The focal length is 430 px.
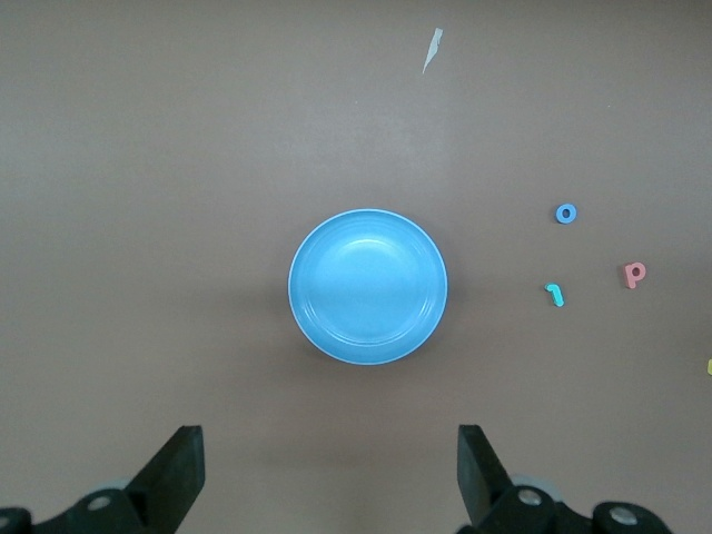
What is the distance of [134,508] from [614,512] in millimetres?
112

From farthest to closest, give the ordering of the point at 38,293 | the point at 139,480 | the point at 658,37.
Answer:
the point at 38,293, the point at 658,37, the point at 139,480

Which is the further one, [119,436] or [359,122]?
[119,436]

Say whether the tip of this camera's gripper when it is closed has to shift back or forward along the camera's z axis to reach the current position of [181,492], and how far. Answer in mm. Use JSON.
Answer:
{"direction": "back", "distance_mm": 33}

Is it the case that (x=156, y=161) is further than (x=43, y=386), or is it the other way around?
(x=43, y=386)

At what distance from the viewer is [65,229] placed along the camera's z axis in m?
0.55

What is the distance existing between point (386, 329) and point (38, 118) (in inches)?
20.00

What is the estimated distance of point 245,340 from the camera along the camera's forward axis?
1.876 feet

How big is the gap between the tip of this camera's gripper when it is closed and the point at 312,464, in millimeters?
484

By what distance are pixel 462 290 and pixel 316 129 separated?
0.28 metres

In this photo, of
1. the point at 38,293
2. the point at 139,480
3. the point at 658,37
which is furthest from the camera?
the point at 38,293

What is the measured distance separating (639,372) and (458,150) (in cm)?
38.6

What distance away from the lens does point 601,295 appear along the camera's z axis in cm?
56.2

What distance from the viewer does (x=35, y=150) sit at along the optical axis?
1.753 feet

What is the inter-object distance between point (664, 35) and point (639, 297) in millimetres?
321

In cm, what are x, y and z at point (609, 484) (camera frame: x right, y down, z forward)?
(35.2, 30.0, 60.2)

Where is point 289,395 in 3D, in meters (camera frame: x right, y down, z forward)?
(-0.094, 0.167, 0.583)

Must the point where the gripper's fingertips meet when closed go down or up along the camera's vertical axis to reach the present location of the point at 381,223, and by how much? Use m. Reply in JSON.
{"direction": "up", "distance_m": 0.123}

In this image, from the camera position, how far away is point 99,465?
60.0cm

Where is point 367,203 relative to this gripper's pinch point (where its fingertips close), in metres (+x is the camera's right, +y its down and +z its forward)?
(0.021, -0.149, 0.379)

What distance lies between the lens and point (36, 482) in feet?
1.98

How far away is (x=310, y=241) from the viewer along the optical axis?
1.747ft

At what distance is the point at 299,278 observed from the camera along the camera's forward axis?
541mm

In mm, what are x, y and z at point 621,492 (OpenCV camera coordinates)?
(370, 312, 604)

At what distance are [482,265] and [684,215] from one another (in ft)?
0.87

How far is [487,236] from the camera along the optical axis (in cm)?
55.0

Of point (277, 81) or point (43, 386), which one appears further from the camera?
point (43, 386)
